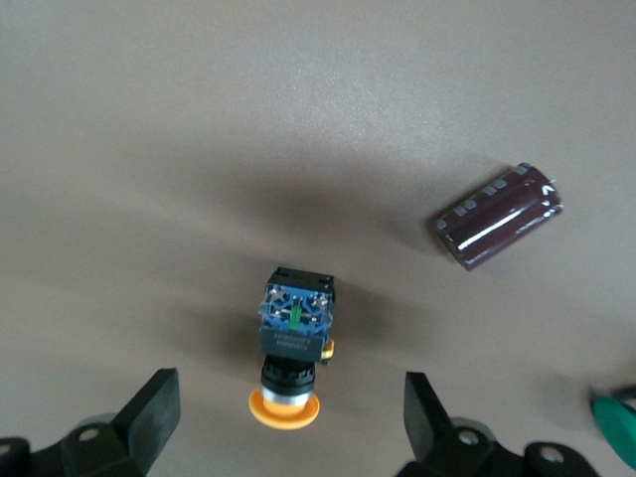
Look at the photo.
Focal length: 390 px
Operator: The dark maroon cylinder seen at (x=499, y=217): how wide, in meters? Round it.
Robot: about 0.03m
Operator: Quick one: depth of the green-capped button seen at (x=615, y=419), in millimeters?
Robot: about 205mm
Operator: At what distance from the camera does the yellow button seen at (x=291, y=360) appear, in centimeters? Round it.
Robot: about 20cm
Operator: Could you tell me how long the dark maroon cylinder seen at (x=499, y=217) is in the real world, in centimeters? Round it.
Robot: about 5cm
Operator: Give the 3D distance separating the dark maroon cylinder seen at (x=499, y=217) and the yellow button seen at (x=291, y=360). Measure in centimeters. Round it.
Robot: about 12cm
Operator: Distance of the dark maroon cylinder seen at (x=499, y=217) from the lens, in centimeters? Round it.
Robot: about 18cm
